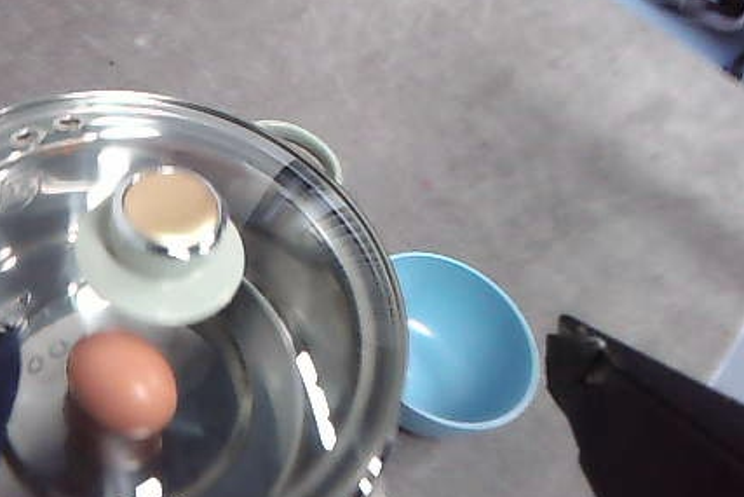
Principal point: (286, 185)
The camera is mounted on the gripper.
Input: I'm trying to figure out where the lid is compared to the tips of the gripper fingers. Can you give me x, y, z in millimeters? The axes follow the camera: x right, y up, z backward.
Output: (-54, 13, -176)
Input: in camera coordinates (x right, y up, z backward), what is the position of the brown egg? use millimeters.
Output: (-80, -93, -383)
